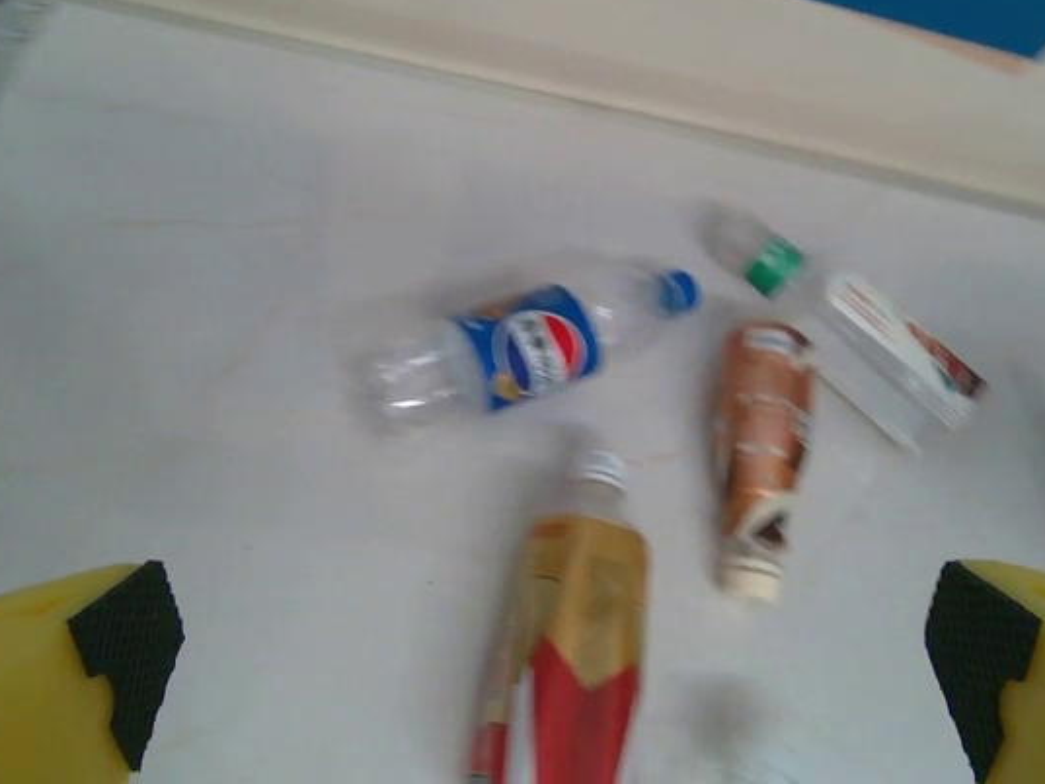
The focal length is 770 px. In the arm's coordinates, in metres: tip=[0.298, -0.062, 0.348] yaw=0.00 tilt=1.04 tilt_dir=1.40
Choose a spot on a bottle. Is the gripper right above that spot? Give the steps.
Bottle: pixel (484, 359)
Spot straight below the gripper: (359, 753)
Error right in the picture ≈ 0.042 m
Error up in the picture ≈ 0.189 m
Picture right, in the arm's axes = (cos(yaw), sin(yaw)) = (cos(0.00), sin(0.00)) = (1.000, 0.000)
Picture up, in the arm's axes = (-sin(yaw), cos(yaw)) = (0.000, 1.000)
Move = error right · picture right + error up · picture up = 0.042 · (1.000, 0.000) + 0.189 · (0.000, 1.000) = (0.042, 0.189) m
Target = tip + move = (0.298, -0.062) + (0.042, 0.189) = (0.340, 0.127) m
Length of the move = √(0.042² + 0.189²) = 0.194 m
Lined up (within 0.02 m)? 0.194 ≥ 0.02, so no
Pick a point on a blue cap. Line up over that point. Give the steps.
Blue cap: pixel (679, 291)
Spot straight below the gripper: (359, 753)
Error right in the picture ≈ 0.172 m
Error up in the picture ≈ 0.264 m
Picture right, in the arm's axes = (cos(yaw), sin(yaw)) = (cos(0.00), sin(0.00)) = (1.000, 0.000)
Picture up, in the arm's axes = (-sin(yaw), cos(yaw)) = (0.000, 1.000)
Move = error right · picture right + error up · picture up = 0.172 · (1.000, 0.000) + 0.264 · (0.000, 1.000) = (0.172, 0.264) m
Target = tip + move = (0.298, -0.062) + (0.172, 0.264) = (0.470, 0.202) m
Length of the move = √(0.172² + 0.264²) = 0.315 m
Lined up already (within 0.02 m)? 0.315 ≥ 0.02, so no
